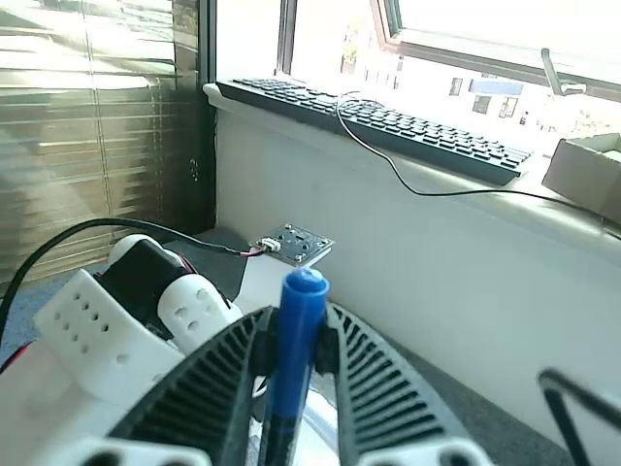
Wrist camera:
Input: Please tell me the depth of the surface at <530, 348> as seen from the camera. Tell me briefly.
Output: The depth is 501 mm.
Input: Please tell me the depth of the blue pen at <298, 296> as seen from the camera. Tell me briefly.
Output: About 114 mm from the camera.
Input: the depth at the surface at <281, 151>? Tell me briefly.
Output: Maybe 674 mm.
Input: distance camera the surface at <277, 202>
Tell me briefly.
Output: Its depth is about 724 mm.
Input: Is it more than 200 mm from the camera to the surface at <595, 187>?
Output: yes
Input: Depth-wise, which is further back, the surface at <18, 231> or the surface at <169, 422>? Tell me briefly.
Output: The surface at <18, 231> is farther.
